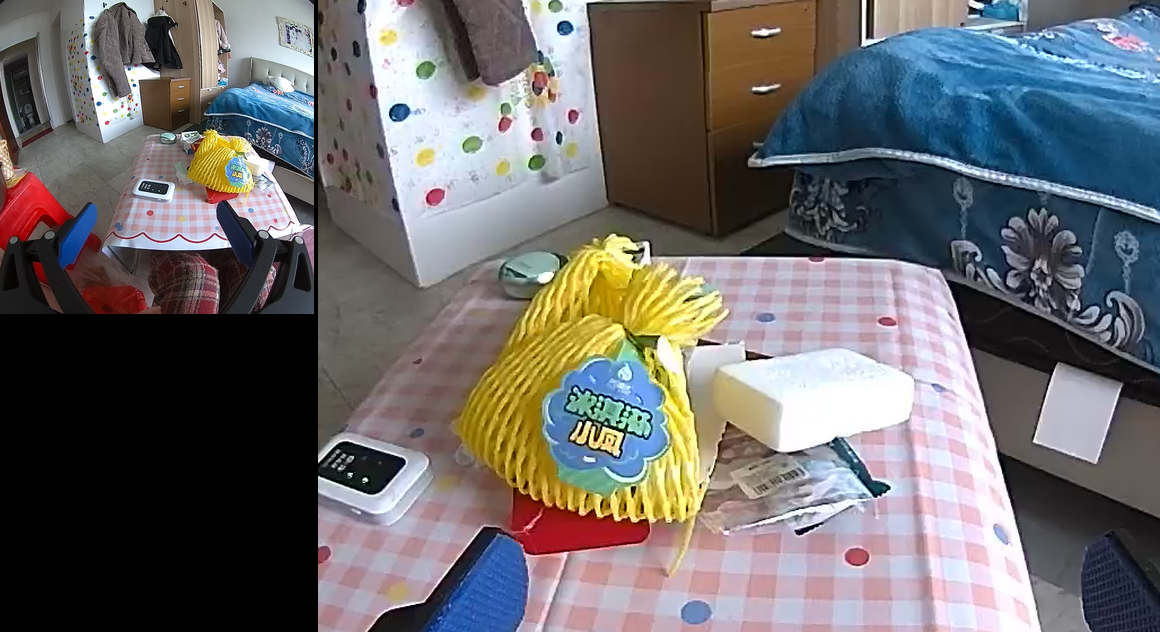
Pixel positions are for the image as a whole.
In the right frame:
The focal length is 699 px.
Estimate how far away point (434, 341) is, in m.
0.536
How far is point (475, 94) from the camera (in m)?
1.456
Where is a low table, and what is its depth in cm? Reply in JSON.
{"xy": [796, 624], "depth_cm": 31.5}
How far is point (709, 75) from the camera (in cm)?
148.0
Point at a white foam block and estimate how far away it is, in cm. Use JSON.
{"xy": [810, 394], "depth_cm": 36.7}
